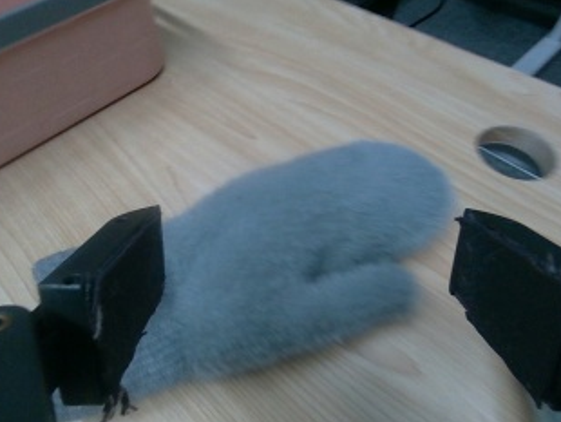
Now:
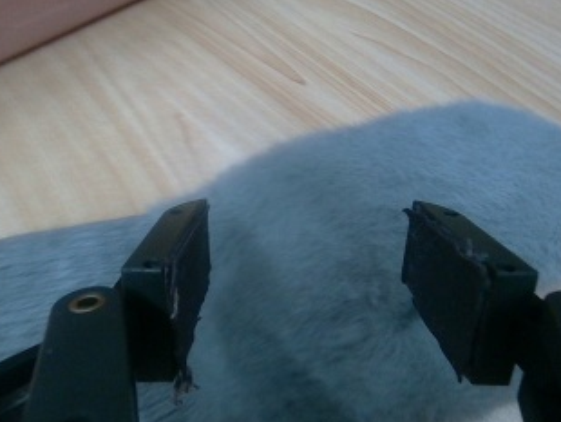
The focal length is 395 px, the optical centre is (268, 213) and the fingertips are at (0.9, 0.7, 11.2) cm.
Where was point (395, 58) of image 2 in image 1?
[318, 115]
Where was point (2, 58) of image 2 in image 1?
[44, 139]
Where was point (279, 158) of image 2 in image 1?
[232, 187]
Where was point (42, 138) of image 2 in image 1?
[76, 190]
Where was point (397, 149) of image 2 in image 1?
[304, 175]
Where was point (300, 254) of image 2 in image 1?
[246, 253]
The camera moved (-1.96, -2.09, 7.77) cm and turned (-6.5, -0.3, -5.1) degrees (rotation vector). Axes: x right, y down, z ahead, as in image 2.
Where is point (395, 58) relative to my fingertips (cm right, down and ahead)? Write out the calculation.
In image 1: (318, 115)
Lens distortion: small
With the camera's turn undone = (318, 115) rotated by (6.5, 0.3, 5.1) degrees = (333, 71)
Disparity in x = 333 - 395 = -62 px
Pixels from centre = 333 - 268 = 65 px
Depth = (focal length · move right - pixels from centre · move ahead) / disparity = (395 · (-1.96) - 65 · 7.77) / (-62) = (-774.2 - 505.05) / (-62) = -1279.25 / (-62) = 20.6 cm
Right of the camera = (x - centre x) · depth / focal length = (395 - 268) · 20.6 / 395 = 6.6 cm
Down from the camera = (y - centre y) · depth / focal length = (58 - 213) · 20.6 / 395 = -8.1 cm
Offset = (right, down, depth) - fingertips = (6.6, -8.1, 20.6) - (0.9, 0.7, 11.2) = (5.7, -8.8, 9.4) cm
Between the fingers? no
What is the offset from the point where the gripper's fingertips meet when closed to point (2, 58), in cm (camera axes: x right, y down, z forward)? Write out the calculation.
In image 1: (44, 139)
Lens distortion: small
With the camera's turn undone = (44, 139) rotated by (6.5, 0.3, 5.1) degrees = (49, 71)
Disparity in x = 49 - 2 = 47 px
Pixels from centre = 49 - 268 = -219 px
Depth = (focal length · move right - pixels from centre · move ahead) / disparity = (395 · (-1.96) - (-219) · 7.77) / 47 = (-774.2 - (-1701.63)) / 47 = 927.43 / 47 = 19.7 cm
Right of the camera ≈ -13.4 cm
Down from the camera ≈ -7.8 cm
Offset = (right, down, depth) - fingertips = (-13.4, -7.8, 19.7) - (0.9, 0.7, 11.2) = (-14.3, -8.5, 8.5) cm
Between the fingers? no
